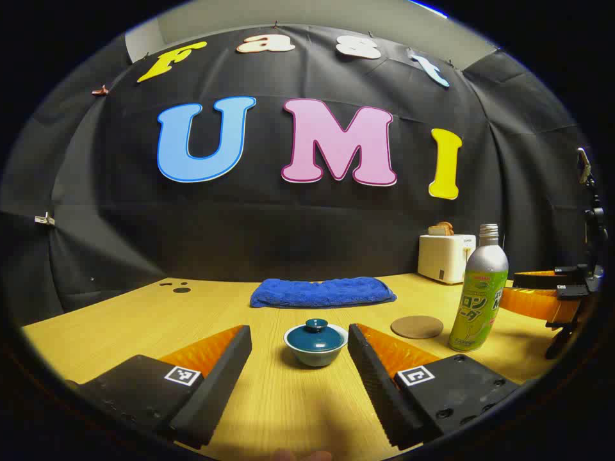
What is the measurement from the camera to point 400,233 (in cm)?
63.1

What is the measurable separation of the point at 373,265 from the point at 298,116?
1.933ft

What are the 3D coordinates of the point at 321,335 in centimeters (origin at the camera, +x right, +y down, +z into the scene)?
(1.7, 13.8, 20.9)

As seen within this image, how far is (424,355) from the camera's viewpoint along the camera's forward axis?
84mm

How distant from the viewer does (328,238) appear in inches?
23.97

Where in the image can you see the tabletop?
(102, 326)

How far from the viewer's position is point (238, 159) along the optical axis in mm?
544

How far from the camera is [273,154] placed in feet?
1.838

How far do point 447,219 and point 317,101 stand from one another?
64.8cm

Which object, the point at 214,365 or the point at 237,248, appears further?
the point at 237,248

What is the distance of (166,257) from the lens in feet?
1.839

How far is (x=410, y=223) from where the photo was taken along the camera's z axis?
62.8 centimetres

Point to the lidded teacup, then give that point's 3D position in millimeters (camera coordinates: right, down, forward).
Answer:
(316, 344), at (11, 143, 195)

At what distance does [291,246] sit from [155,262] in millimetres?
475

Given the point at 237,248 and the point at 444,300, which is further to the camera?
the point at 237,248

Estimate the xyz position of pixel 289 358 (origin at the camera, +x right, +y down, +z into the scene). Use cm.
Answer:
(-2.2, 19.0, 21.8)

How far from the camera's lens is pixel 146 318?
27.4 centimetres

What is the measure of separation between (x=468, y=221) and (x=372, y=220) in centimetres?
43.4

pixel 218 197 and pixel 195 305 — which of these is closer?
pixel 195 305
